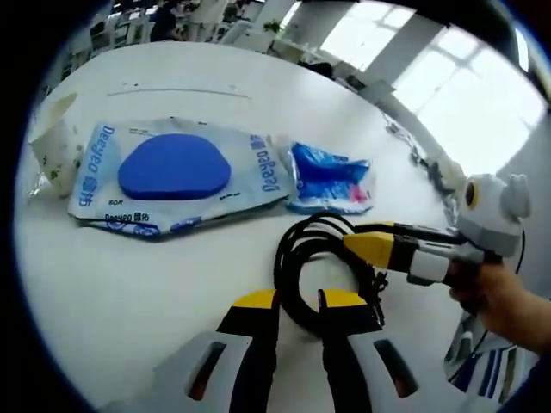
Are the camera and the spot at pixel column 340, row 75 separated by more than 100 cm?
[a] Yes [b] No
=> [a]
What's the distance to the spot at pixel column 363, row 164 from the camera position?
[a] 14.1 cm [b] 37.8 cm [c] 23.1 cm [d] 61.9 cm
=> [c]
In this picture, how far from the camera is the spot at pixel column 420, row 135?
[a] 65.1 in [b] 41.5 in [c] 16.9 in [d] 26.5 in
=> [a]
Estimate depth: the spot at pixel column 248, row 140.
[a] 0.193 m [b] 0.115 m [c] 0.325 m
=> [a]
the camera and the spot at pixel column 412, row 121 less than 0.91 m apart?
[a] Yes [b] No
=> [b]
